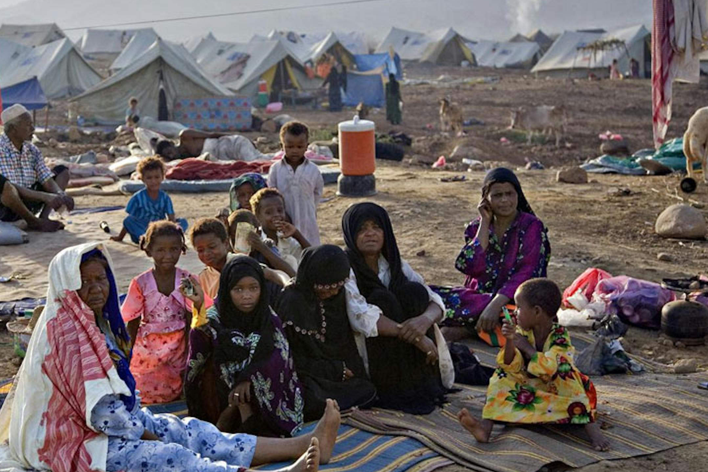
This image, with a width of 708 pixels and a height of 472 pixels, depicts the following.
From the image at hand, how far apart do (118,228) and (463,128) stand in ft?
41.6

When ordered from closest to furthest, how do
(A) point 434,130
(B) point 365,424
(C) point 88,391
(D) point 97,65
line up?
(C) point 88,391, (B) point 365,424, (A) point 434,130, (D) point 97,65

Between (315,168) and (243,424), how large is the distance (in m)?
2.50

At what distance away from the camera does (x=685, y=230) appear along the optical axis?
8.33 metres

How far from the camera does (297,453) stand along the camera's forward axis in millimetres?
3673

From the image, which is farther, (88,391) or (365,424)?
(365,424)

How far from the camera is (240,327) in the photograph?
4.03 m

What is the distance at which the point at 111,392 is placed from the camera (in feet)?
11.3

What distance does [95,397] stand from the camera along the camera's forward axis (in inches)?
134

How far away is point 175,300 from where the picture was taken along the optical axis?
14.5ft

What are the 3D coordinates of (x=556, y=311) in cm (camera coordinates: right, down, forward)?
(73, 27, 389)

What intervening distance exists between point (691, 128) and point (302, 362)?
325 inches

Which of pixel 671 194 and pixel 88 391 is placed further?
pixel 671 194

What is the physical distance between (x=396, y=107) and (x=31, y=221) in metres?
13.4

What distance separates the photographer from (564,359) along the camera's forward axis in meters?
3.91

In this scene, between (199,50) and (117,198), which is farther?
(199,50)

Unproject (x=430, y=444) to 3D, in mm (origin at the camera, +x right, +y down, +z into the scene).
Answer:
(279, 761, 3902)

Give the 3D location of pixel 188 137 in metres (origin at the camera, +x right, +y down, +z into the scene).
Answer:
(-2.13, -1.27, 13.52)

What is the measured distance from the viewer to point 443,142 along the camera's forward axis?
58.3ft

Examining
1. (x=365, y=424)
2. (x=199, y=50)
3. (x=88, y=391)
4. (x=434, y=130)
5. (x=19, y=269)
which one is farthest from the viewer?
(x=199, y=50)

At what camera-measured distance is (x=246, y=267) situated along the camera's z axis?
398cm

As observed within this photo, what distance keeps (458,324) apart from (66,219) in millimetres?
4955

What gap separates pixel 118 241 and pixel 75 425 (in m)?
4.58
